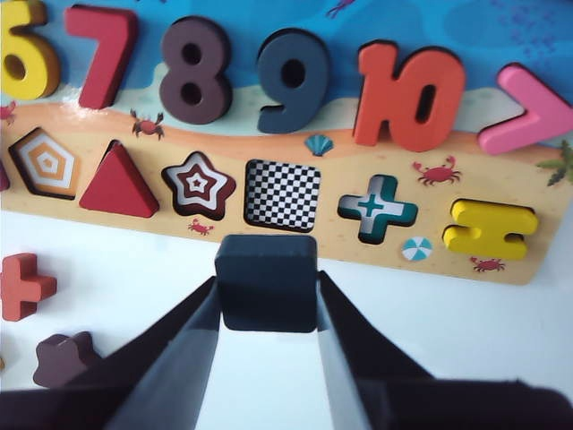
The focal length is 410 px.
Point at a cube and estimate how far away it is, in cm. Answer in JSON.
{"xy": [266, 281], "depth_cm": 11.6}
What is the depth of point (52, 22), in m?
0.167
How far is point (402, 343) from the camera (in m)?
0.214
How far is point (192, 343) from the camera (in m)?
0.094
